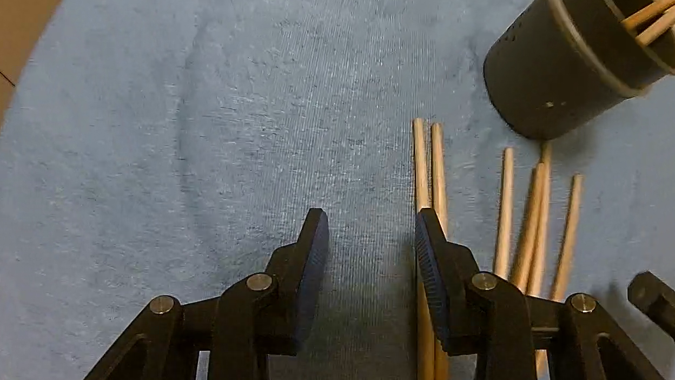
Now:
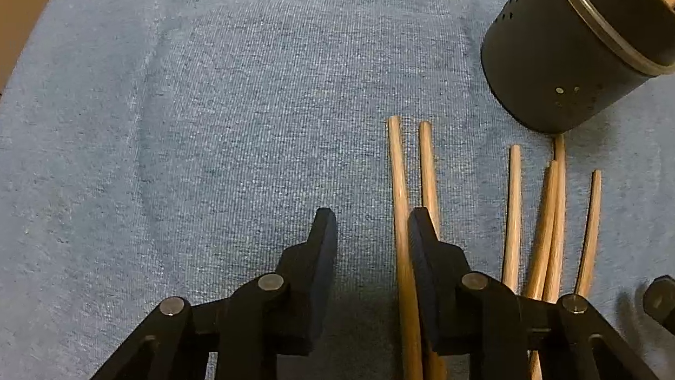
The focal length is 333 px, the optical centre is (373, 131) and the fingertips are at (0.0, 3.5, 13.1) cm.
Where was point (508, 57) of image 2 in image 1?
[508, 73]
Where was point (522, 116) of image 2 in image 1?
[516, 124]
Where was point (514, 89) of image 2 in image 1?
[511, 100]
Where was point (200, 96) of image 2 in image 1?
[239, 86]
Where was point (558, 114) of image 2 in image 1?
[546, 124]
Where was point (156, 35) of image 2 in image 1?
[195, 27]
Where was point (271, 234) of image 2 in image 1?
[304, 211]
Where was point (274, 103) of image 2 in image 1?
[308, 97]
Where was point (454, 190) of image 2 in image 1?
[457, 181]
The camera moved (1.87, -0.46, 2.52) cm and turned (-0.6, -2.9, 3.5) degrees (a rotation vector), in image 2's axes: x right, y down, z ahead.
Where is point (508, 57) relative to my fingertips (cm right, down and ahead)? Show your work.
Same point in image 1: (508, 73)
Lens distortion: small
Corrected for the turn = (508, 73) rotated by (0.6, 2.9, -3.5) degrees = (524, 59)
Parallax in x = 524 - 508 = 16 px
Pixels from centre = 524 - 373 = 151 px
Depth = (focal length * move right - pixels from centre * move ahead) / parallax = (333 * 1.87 - 151 * 2.52) / 16 = (622.71 - 380.52) / 16 = 242.19 / 16 = 15.1 cm
Right of the camera ~ 6.6 cm
Down from the camera ~ -3.7 cm
From the fingertips = (right, down, depth) - fingertips = (6.6, -3.7, 15.1) - (0.0, 3.5, 13.1) = (6.6, -7.2, 2.0) cm
Between the fingers? no
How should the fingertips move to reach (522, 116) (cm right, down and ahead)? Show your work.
Same point in image 1: (516, 124)
Lens distortion: small
Corrected for the turn = (516, 124) rotated by (0.6, 2.9, -3.5) degrees = (536, 111)
Parallax in x = 536 - 522 = 14 px
Pixels from centre = 536 - 373 = 163 px
Depth = (focal length * move right - pixels from centre * move ahead) / parallax = (333 * 1.87 - 163 * 2.52) / 14 = (622.71 - 410.76) / 14 = 211.95 / 14 = 15.1 cm
Right of the camera ~ 7.3 cm
Down from the camera ~ -0.7 cm
From the fingertips = (right, down, depth) - fingertips = (7.3, -0.7, 15.1) - (0.0, 3.5, 13.1) = (7.3, -4.2, 2.0) cm
Between the fingers? no
